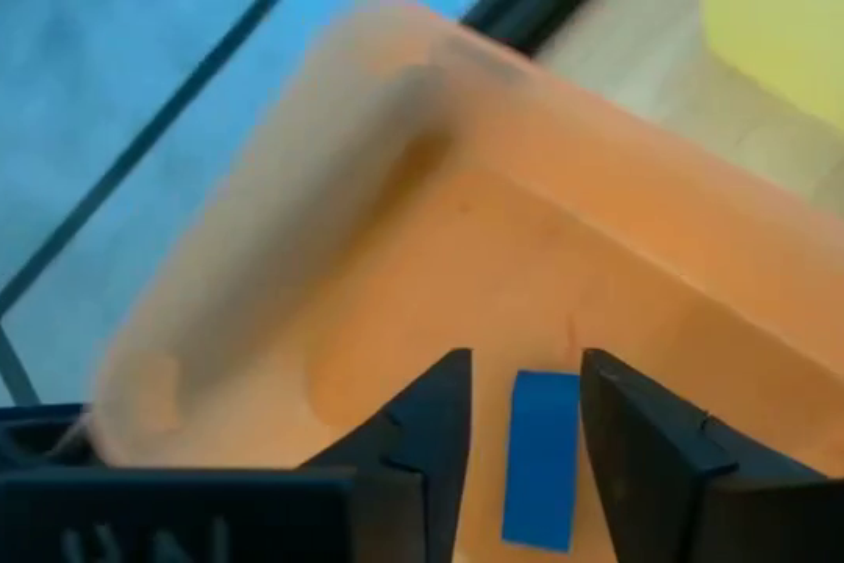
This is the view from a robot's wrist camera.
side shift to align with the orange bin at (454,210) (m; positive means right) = -0.02
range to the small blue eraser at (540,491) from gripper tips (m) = 0.06
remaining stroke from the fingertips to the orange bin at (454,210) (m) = 0.08
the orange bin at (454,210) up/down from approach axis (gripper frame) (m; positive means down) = -0.02
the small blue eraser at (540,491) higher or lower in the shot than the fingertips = lower
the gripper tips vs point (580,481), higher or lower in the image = higher
